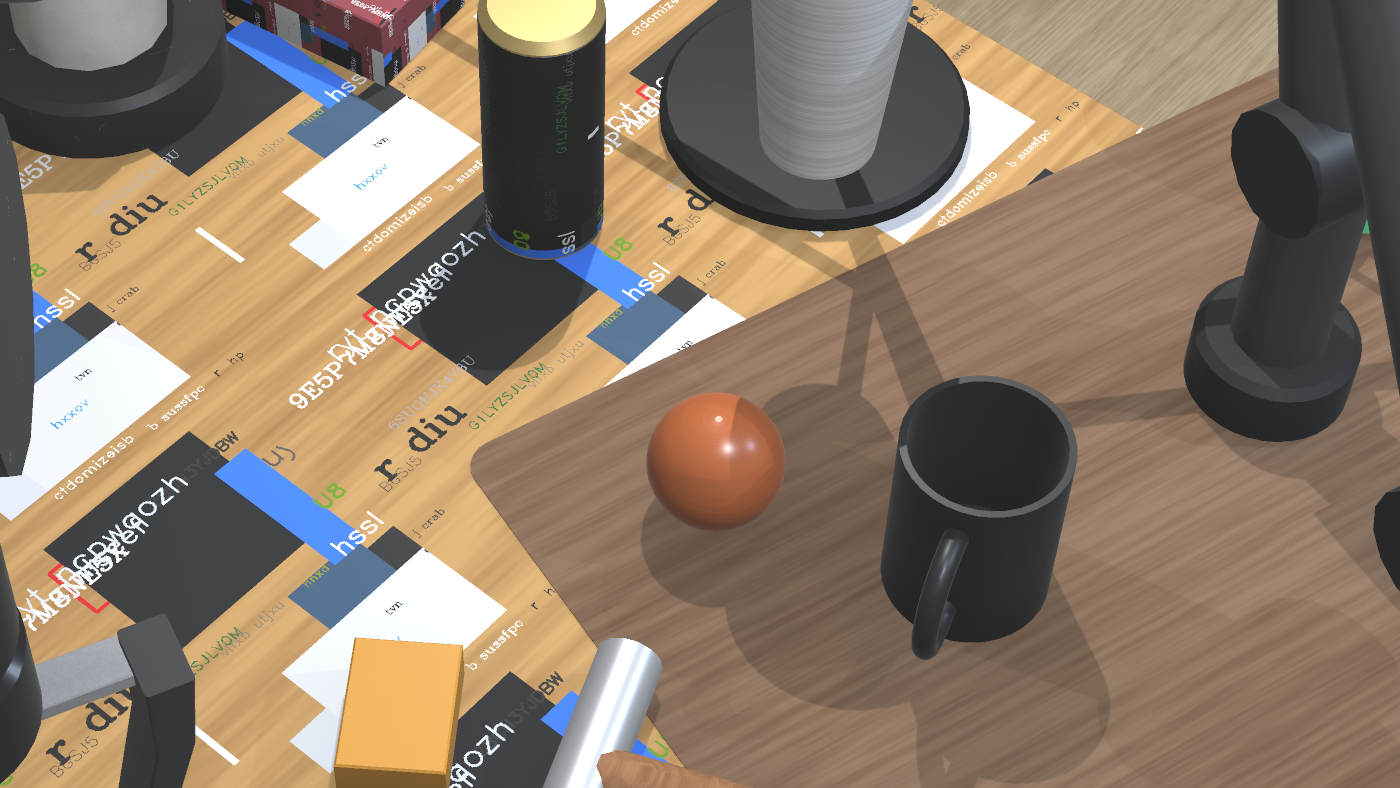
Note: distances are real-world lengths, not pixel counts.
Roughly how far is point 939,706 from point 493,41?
12.75 inches

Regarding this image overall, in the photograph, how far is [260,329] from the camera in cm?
125.8

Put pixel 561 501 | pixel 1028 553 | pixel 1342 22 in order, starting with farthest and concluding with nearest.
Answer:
pixel 561 501
pixel 1028 553
pixel 1342 22

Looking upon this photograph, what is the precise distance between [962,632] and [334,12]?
0.418 meters

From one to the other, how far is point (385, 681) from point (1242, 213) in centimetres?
45.8

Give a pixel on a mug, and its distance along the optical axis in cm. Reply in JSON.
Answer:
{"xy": [966, 548], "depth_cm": 112.0}

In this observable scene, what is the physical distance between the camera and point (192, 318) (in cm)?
126.1

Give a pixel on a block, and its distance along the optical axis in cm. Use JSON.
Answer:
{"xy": [399, 715], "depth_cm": 111.3}

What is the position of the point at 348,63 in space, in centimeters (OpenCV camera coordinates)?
(-16.3, -15.3, 135.3)

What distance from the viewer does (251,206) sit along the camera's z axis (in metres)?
1.302

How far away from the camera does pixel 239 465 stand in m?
1.212

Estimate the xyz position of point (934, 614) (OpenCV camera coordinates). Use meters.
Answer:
(0.089, 0.083, 1.102)

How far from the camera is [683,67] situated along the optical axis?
1.346 metres

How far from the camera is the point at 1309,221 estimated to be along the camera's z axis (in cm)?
112.4

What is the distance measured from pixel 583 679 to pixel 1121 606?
22.1 cm

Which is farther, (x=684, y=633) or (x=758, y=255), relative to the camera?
(x=758, y=255)

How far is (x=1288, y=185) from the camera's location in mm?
1127

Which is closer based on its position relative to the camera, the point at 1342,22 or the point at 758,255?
the point at 1342,22

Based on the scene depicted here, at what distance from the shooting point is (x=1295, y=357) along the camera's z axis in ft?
3.977
